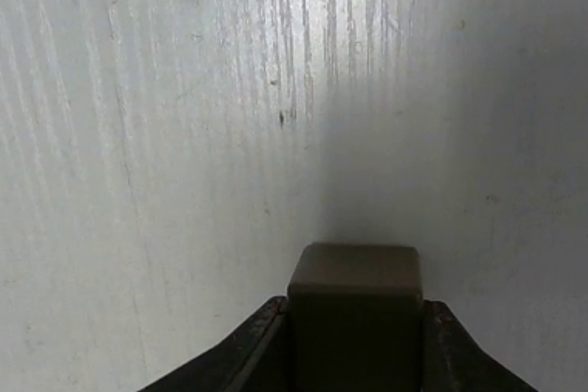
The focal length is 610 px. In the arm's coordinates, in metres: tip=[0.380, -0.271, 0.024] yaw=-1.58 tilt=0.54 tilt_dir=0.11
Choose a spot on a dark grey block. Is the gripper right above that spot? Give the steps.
Dark grey block: at (355, 318)
Spot straight below the gripper: (358, 314)
Offset right in the image ≈ 0.001 m
Offset up in the image ≈ 0.008 m
Image right, in the arm's axes = (cos(yaw), sin(yaw)) = (cos(-1.58), sin(-1.58)) = (-0.009, -1.000)
Image up, in the arm's axes = (-sin(yaw), cos(yaw)) = (1.000, -0.009)
Move = offset right × image right + offset up × image up = 0.001 × (-0.009, -1.000) + 0.008 × (1.000, -0.009) = (0.008, -0.001) m
Goal = tip + move = (0.380, -0.271) + (0.008, -0.001) = (0.388, -0.272) m
Length of the move = √(0.008² + (-0.001)²) = 0.008 m
Lined up (within 0.02 m)? 0.008 < 0.02, so yes
